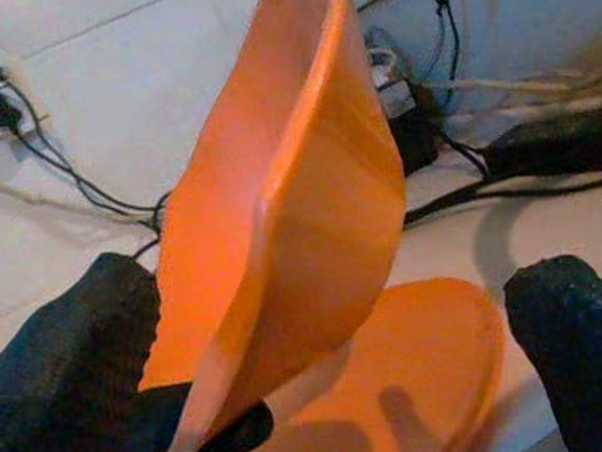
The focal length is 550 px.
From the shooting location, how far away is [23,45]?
704 millimetres

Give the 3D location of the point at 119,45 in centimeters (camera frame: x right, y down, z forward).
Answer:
(-25.1, -24.9, 74.8)

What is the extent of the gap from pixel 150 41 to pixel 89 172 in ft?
0.67

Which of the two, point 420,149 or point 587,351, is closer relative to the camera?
point 587,351

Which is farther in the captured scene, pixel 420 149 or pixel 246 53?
pixel 420 149

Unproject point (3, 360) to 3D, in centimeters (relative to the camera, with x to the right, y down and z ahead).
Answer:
(-3.7, 1.7, 6.7)

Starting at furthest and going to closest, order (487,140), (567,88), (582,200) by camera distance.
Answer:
(487,140) → (567,88) → (582,200)

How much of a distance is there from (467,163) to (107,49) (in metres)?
0.51

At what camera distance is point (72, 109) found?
28.76 inches

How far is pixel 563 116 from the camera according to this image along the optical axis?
0.48 metres

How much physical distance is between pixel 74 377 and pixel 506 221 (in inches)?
15.41

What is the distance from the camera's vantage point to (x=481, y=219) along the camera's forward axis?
0.44 meters

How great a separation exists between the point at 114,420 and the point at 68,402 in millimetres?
13

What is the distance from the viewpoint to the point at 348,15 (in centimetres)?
12.1

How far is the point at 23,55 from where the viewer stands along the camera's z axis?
70.5cm

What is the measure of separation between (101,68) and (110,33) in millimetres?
50

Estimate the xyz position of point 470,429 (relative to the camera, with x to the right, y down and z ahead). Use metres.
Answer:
(0.069, 0.083, 0.217)

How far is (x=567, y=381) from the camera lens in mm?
81

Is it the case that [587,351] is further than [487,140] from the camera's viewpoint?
No

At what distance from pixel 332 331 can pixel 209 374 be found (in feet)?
0.13

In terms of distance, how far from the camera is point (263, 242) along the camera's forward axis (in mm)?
107

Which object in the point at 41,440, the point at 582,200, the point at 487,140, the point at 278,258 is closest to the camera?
the point at 41,440

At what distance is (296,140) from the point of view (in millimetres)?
107
